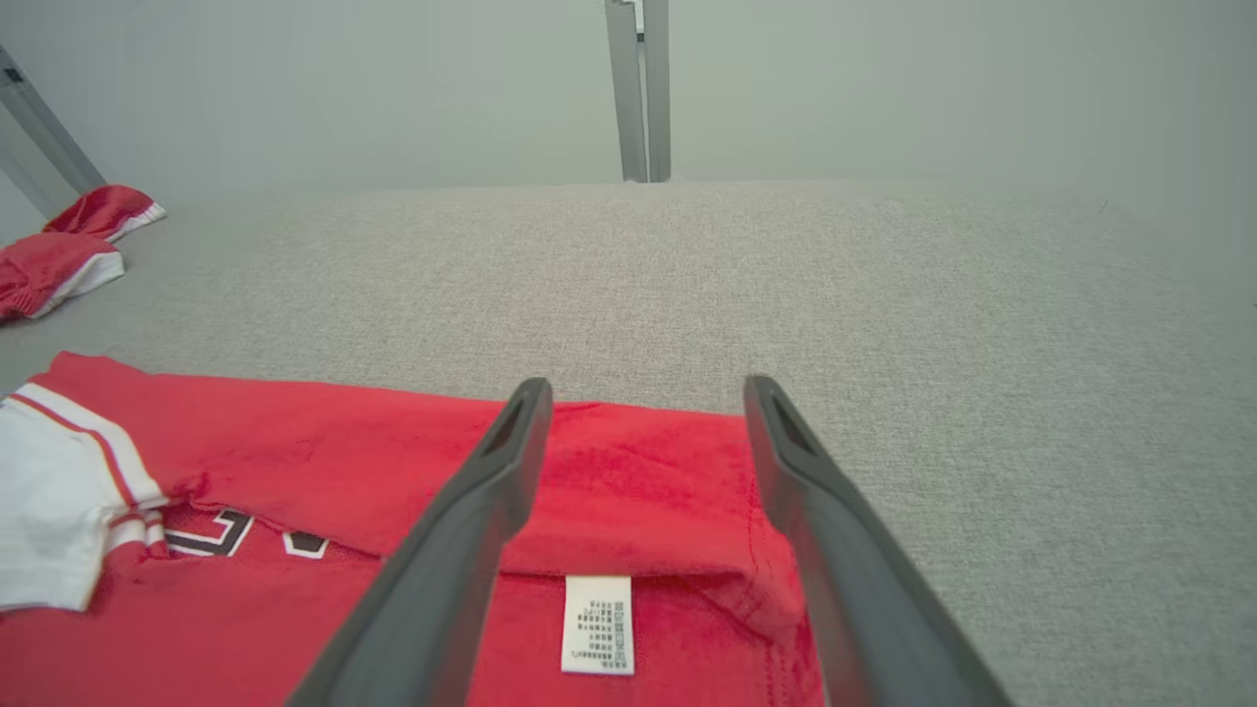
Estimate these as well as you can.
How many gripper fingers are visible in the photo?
two
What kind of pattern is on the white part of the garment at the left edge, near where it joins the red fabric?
stripes
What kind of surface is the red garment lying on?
a grey fabric-like surface
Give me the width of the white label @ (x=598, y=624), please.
Side to side, the width of the white label @ (x=598, y=624) is about 1.0 inches.
